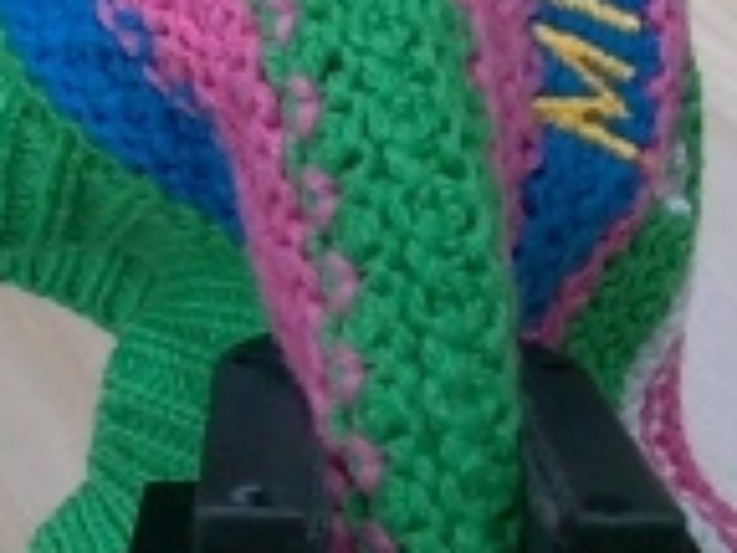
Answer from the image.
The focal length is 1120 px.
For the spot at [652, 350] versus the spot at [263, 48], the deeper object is the spot at [652, 350].
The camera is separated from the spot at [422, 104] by 86mm.
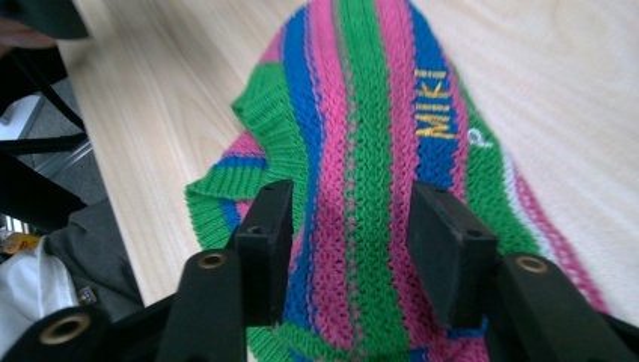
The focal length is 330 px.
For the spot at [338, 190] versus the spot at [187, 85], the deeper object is the spot at [187, 85].
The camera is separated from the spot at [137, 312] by 64mm.
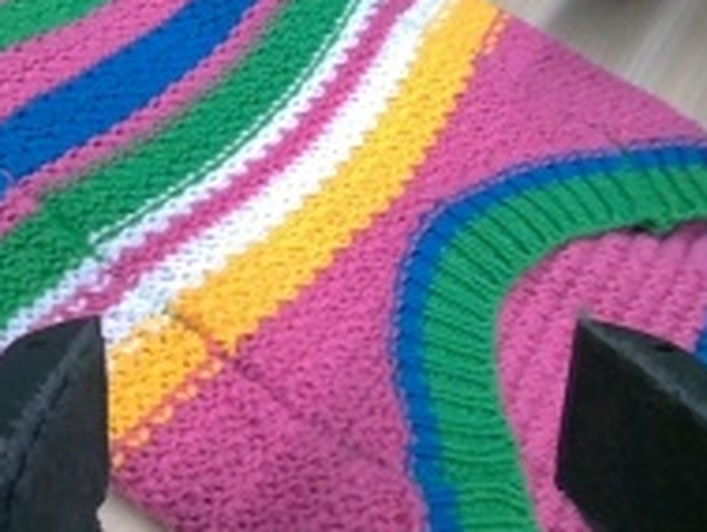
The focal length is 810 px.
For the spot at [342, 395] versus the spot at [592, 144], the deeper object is the spot at [592, 144].
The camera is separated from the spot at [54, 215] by 154mm.
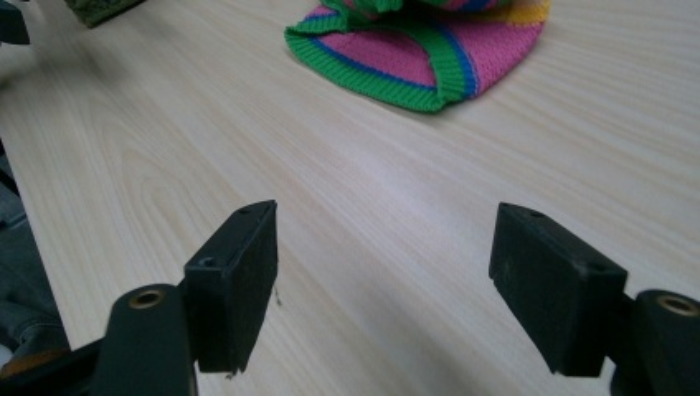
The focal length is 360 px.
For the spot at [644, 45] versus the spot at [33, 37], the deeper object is the spot at [33, 37].
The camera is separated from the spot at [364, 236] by 175mm.
